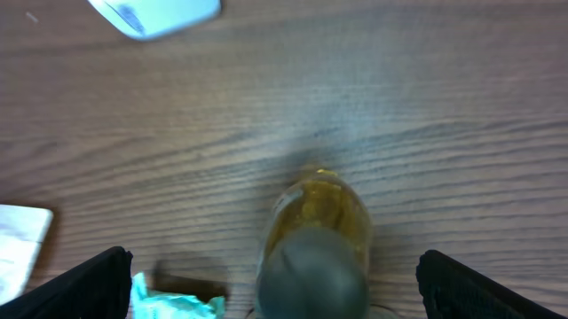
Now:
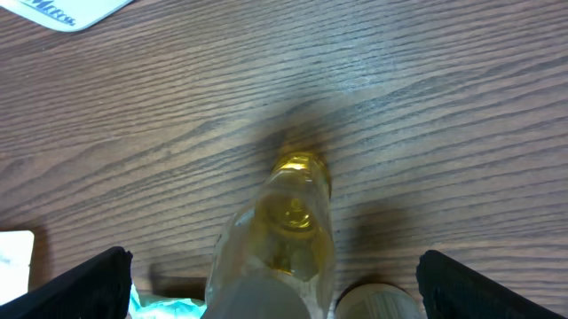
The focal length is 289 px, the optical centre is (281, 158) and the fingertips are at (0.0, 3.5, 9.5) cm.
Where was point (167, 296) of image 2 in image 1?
[171, 292]
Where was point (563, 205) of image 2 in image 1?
[547, 251]
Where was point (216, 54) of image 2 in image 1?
[259, 76]
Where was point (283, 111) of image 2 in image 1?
[310, 133]
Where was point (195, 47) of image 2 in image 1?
[242, 68]
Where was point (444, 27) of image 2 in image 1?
[454, 85]
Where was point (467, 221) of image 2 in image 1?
[464, 255]
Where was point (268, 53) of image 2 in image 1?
[304, 83]
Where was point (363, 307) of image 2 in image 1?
out of view
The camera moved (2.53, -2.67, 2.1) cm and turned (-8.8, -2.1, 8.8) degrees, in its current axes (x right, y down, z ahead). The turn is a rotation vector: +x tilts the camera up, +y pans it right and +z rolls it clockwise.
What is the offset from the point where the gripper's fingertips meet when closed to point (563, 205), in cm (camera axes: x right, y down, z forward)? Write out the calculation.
Same point in image 1: (547, 251)
Lens distortion: small
Without the rotation = (547, 251) rotated by (8.8, 2.1, -8.8) degrees = (568, 164)
Parallax in y = 164 - 205 = -41 px
Pixels from centre = 164 - 158 = 6 px
Depth = (focal length * move down - pixels from centre * move ahead) / parallax = (289 * (-2.67) - 6 * 2.1) / (-41) = (-771.63 - 12.6) / (-41) = -784.23 / (-41) = 19.1 cm
Right of the camera: about 18.9 cm
Down from the camera: about 3.2 cm
Offset = (right, down, depth) - fingertips = (18.9, 3.2, 19.1) - (0.0, 3.5, 9.5) = (18.9, -0.3, 9.6) cm
Between the fingers? no
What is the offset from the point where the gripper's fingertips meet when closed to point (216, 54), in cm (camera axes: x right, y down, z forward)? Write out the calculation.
Same point in image 1: (259, 76)
Lens distortion: small
Without the rotation = (259, 76) rotated by (8.8, 2.1, -8.8) degrees = (252, 30)
Parallax in x = 252 - 216 = 36 px
Pixels from centre = 252 - 281 = -29 px
Depth = (focal length * move right - pixels from centre * move ahead) / parallax = (289 * 2.53 - (-29) * 2.1) / 36 = (731.17 - (-60.9)) / 36 = 792.07 / 36 = 22.0 cm
Right of the camera = (x - centre x) * depth / focal length = (216 - 281) * 22.0 / 289 = -4.9 cm
Down from the camera = (y - centre y) * depth / focal length = (54 - 158) * 22.0 / 289 = -7.9 cm
Offset = (right, down, depth) - fingertips = (-4.9, -7.9, 22.0) - (0.0, 3.5, 9.5) = (-4.9, -11.4, 12.5) cm
Between the fingers? no
